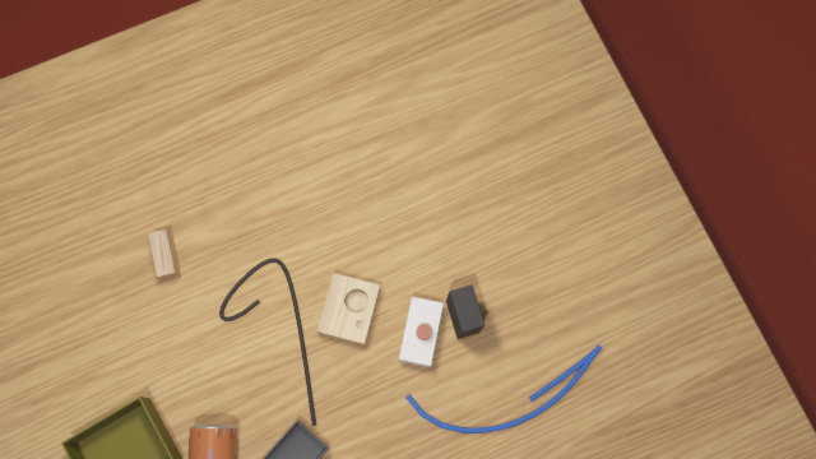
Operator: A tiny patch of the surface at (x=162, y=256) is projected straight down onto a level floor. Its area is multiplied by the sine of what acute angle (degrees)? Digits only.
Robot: 90
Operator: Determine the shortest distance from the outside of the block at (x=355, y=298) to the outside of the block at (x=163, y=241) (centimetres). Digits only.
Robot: 18.3
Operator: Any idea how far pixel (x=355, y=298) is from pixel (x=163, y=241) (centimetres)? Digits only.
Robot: 24.1
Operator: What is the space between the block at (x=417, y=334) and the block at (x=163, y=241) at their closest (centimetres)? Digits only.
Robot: 28.4
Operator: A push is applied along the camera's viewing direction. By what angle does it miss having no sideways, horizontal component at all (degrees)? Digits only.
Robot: 14
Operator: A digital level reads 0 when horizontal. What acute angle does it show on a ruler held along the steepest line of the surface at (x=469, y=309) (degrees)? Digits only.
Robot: 0
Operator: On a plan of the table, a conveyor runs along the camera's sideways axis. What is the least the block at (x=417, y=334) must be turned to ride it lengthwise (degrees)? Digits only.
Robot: 78
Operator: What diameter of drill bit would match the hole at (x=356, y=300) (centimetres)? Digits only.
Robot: 2.9
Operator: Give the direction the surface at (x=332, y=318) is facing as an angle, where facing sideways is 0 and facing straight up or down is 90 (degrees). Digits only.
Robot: 90
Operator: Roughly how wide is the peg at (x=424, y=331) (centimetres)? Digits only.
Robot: 1.9
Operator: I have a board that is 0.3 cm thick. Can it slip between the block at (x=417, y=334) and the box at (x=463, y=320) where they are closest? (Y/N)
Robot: Y
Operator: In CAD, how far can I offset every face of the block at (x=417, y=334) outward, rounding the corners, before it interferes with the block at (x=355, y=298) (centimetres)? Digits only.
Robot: 4.1
